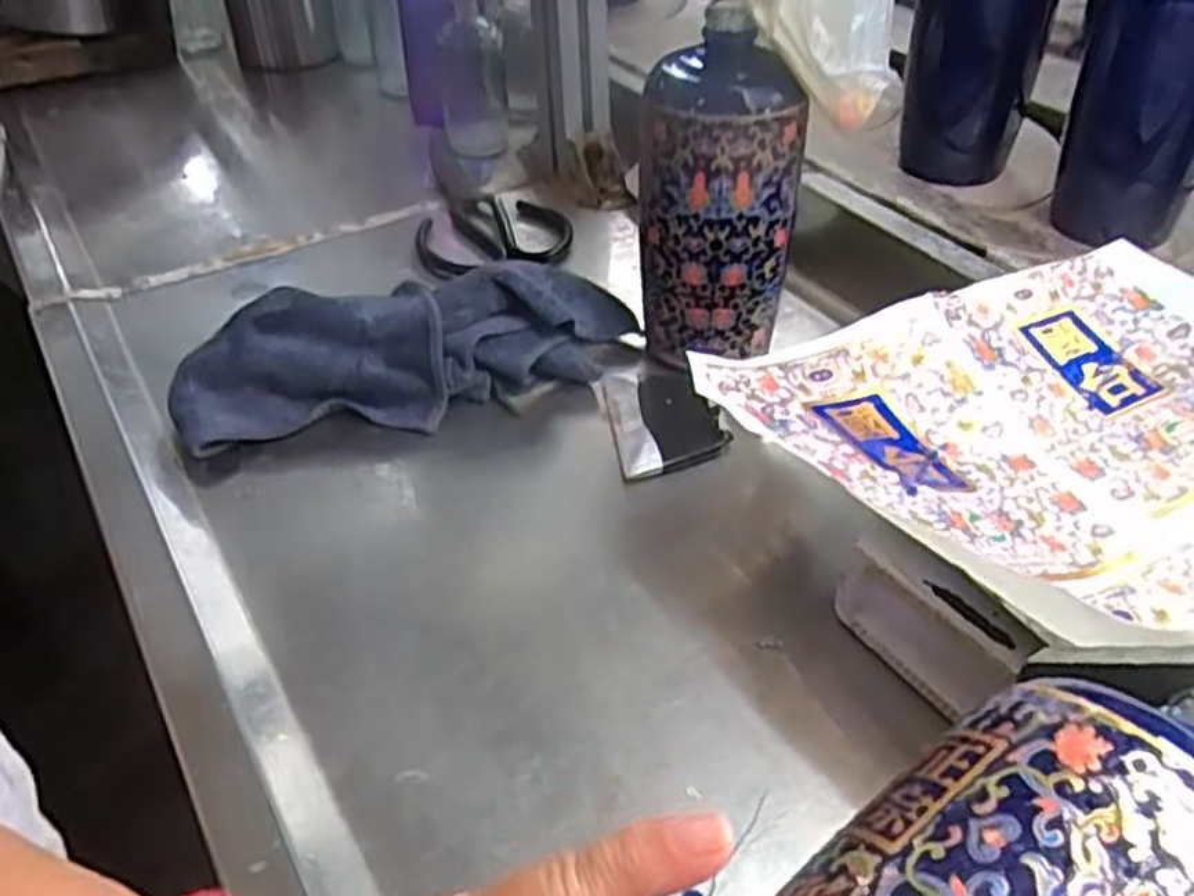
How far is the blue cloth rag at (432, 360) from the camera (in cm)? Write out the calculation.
Endpoints: (169, 384), (639, 331)
Actual size ≈ 26.0 cm
Apparent size = √((639 − 169)² + (384 − 331)²) = 473 px
Focal length ≈ 950 px
Depth = focal length × actual size / apparent size = 950 × 26.0 / 473 = 52.2 cm
